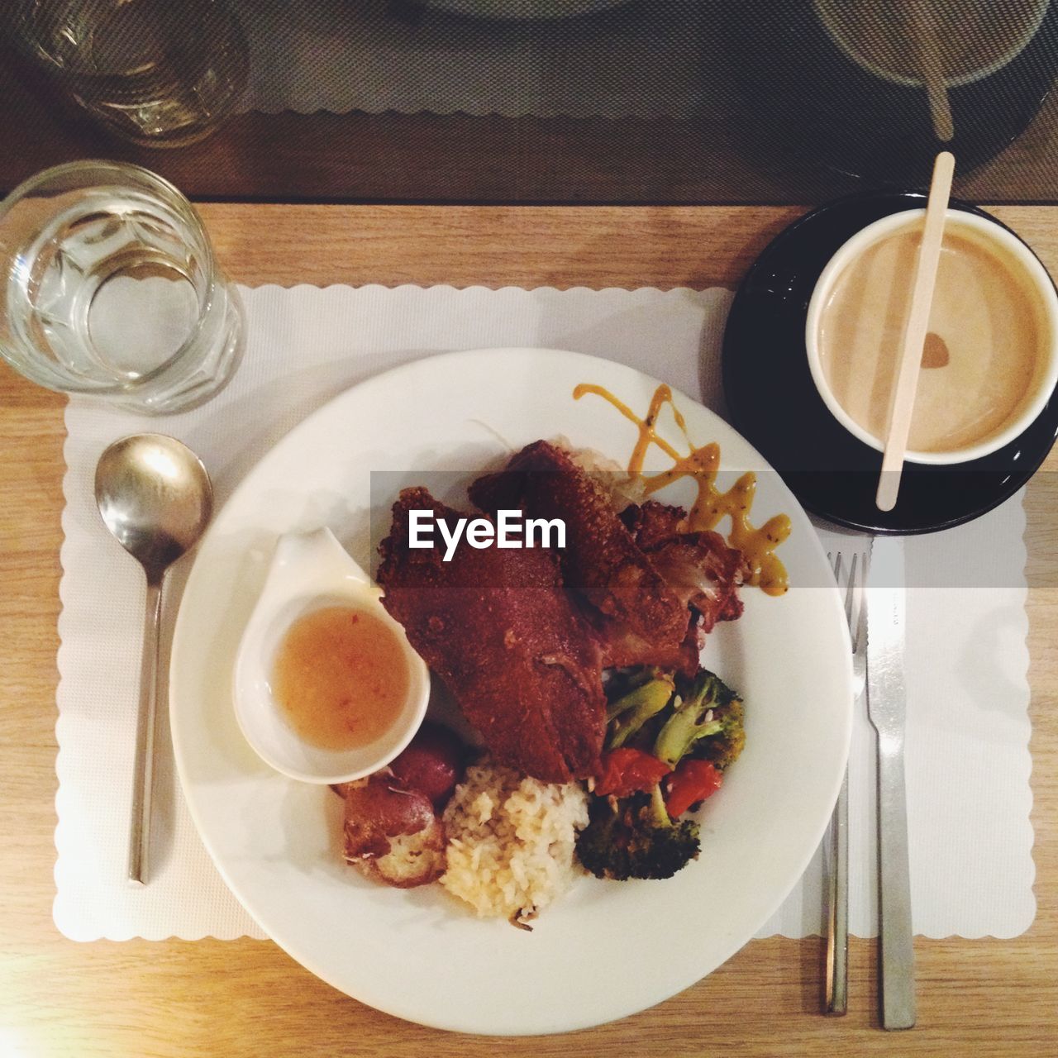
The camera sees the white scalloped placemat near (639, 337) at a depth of 0.504 m.
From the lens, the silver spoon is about 0.479 m away.
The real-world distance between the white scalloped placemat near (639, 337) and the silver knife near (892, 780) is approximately 0.212 m.
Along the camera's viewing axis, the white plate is 0.471 m out.
